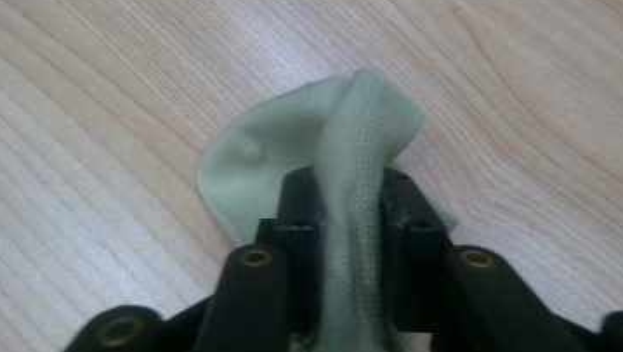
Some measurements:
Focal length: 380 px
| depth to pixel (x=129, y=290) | 4.2 inches. |
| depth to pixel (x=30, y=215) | 4.3 inches. |
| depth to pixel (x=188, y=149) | 4.6 inches. |
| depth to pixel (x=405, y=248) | 2.9 inches. |
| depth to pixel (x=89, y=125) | 4.6 inches. |
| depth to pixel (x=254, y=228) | 3.6 inches. |
